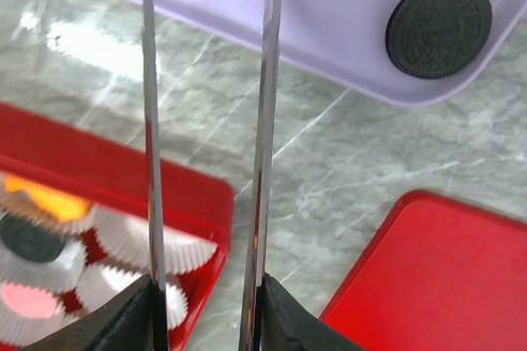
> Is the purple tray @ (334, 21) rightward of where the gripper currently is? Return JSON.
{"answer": true}
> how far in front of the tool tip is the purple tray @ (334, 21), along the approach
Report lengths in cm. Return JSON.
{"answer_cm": 13.9}
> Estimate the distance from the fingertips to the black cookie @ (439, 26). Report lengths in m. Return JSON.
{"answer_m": 0.168}
